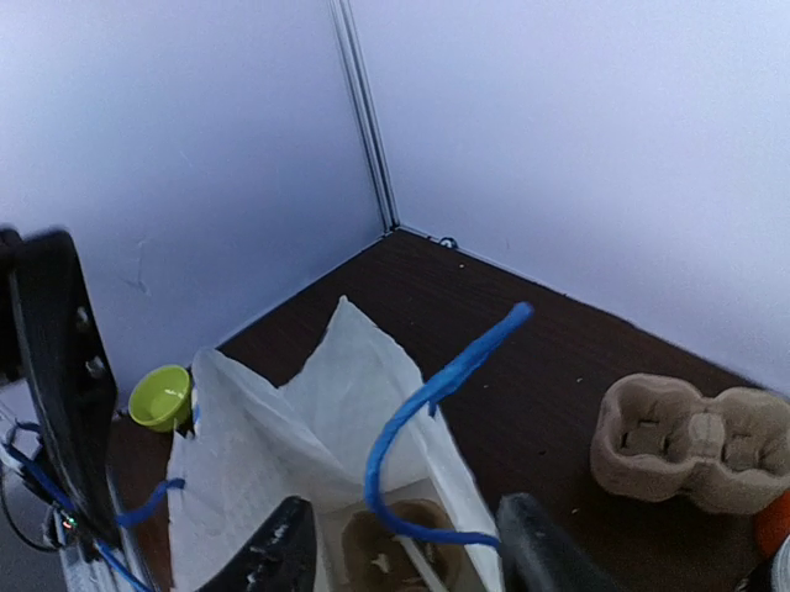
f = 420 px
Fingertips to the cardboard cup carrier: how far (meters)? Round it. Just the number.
0.34
